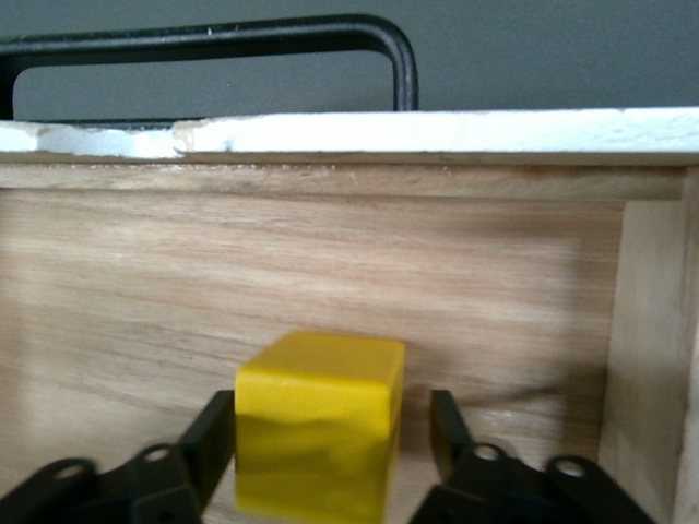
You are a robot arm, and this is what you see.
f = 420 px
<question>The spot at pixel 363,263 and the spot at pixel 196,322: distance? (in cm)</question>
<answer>8 centimeters</answer>
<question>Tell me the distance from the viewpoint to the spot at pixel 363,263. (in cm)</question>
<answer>17 centimeters</answer>
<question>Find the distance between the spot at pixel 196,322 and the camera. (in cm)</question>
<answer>19 centimeters</answer>
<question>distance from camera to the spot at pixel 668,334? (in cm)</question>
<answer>12 centimeters</answer>
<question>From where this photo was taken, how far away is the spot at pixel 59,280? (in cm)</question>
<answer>20 centimeters</answer>
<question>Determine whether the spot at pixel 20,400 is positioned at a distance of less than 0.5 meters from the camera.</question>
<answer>yep</answer>
